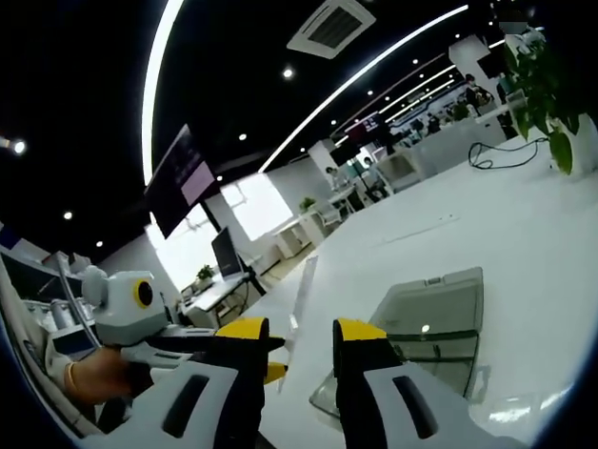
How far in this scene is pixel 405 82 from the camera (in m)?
4.24

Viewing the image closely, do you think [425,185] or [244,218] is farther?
[244,218]

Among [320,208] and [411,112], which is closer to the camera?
[320,208]

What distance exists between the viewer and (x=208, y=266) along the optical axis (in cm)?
311.3

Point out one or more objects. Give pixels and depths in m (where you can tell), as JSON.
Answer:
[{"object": "divider", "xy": [303, 293]}, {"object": "box", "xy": [429, 312], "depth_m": 0.204}]

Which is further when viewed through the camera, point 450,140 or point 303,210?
point 303,210

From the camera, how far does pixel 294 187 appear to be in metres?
5.78

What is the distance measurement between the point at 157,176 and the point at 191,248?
389.1 centimetres

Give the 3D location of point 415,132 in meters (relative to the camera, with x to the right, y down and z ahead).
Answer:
(3.400, -2.735, 4.738)

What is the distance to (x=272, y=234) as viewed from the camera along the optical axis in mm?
5474

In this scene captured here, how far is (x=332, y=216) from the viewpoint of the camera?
378.4 centimetres

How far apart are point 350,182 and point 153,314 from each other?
4375 millimetres

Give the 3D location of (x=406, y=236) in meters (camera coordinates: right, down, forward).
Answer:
(0.306, 0.034, 0.518)

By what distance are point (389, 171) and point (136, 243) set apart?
17.080 feet

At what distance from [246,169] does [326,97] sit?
2984mm

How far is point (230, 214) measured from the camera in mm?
5135

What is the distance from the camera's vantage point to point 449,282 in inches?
8.68

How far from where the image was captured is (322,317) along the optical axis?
0.41 meters
